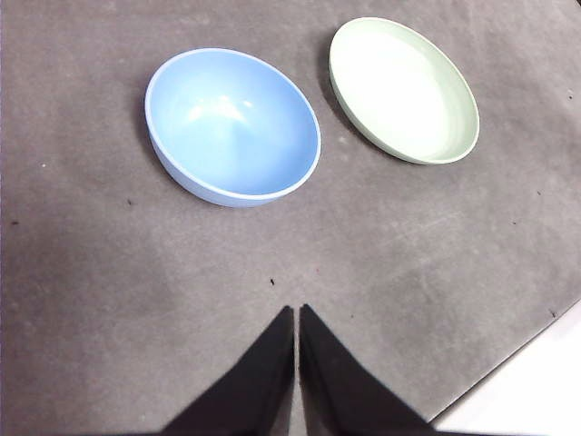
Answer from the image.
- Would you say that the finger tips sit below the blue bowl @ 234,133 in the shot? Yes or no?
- yes
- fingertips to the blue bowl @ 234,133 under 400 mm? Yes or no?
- yes
